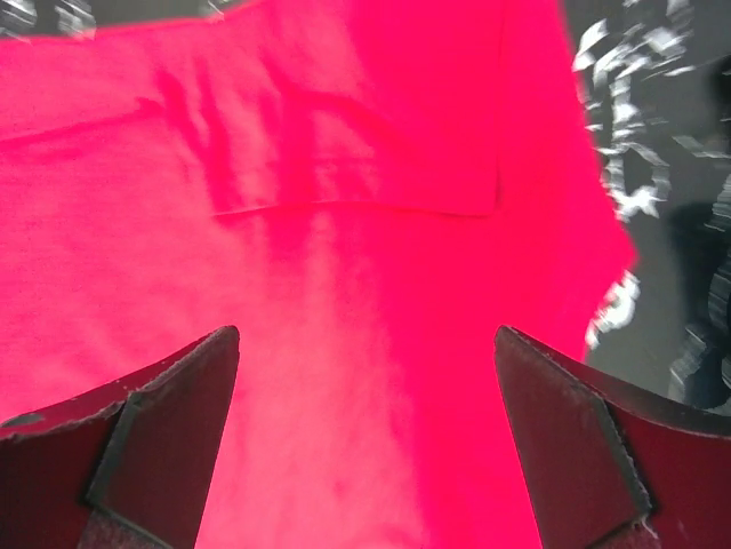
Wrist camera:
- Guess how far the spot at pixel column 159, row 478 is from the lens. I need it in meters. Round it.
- around 0.09 m
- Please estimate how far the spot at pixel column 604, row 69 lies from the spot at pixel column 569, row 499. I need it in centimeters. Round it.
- around 20 cm
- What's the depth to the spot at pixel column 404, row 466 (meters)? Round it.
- around 0.25 m
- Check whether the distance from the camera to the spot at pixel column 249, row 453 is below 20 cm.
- no
